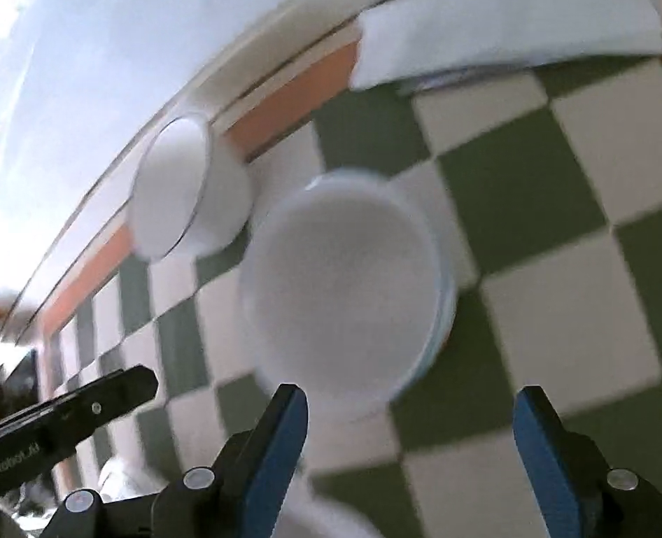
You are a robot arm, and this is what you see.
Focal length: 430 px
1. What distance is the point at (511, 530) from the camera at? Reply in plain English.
The point at (511, 530) is at a depth of 18.1 cm.
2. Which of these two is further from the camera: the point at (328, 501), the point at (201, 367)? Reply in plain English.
Checking the point at (328, 501) against the point at (201, 367), the farther from the camera turns out to be the point at (201, 367).
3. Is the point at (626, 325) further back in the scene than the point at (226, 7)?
Nope.
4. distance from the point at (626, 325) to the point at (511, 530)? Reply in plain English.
The distance of the point at (626, 325) from the point at (511, 530) is about 12.0 cm.
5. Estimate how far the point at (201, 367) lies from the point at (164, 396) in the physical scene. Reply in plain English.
In the real scene, the point at (164, 396) and the point at (201, 367) are separated by 6.5 cm, point to point.
